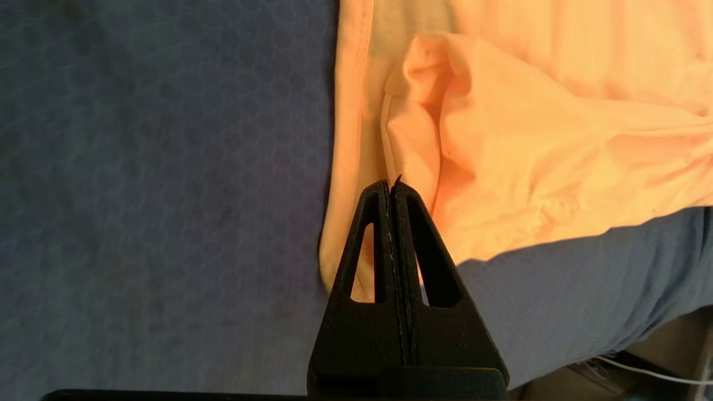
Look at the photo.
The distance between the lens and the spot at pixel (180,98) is 0.12 m.
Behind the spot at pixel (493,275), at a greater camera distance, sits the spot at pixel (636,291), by 0.16 m.
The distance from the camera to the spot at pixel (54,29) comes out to 0.10 m.
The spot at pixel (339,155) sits 0.15 m from the camera.
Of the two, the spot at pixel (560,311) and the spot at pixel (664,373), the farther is the spot at pixel (664,373).
